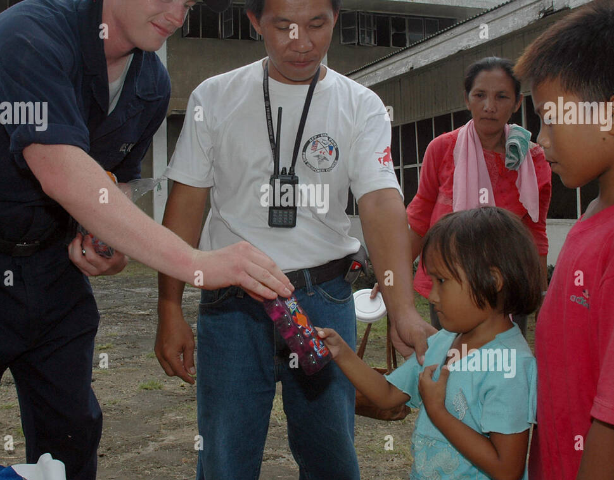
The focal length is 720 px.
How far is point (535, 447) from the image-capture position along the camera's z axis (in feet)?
5.94

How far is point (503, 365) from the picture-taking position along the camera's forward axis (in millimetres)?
1763

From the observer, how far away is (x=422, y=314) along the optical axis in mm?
8630

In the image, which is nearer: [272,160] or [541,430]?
[541,430]

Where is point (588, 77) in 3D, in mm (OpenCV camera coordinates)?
(616, -356, 1580)

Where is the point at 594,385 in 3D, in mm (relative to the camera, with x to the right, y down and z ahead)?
(618, 312, 1564)

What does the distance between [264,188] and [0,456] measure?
2675 millimetres

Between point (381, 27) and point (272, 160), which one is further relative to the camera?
point (381, 27)

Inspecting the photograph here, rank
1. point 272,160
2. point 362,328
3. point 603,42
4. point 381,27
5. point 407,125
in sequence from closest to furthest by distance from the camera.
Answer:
point 603,42, point 272,160, point 362,328, point 407,125, point 381,27

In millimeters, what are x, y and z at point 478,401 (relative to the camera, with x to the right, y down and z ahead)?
(417, 393, 1764)

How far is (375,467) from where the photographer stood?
12.8 feet

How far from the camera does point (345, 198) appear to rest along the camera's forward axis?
243cm

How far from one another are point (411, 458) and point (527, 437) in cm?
244

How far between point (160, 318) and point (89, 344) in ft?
0.87

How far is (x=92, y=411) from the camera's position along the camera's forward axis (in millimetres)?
2427

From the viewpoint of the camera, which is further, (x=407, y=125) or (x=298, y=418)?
(x=407, y=125)

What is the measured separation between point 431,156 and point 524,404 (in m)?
2.53

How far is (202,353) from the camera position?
92.0 inches

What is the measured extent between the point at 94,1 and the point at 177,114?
49.5ft

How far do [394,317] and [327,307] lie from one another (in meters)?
0.21

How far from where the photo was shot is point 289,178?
2.24 meters

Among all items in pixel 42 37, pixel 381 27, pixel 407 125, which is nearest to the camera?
pixel 42 37

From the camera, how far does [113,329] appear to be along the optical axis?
25.2 feet
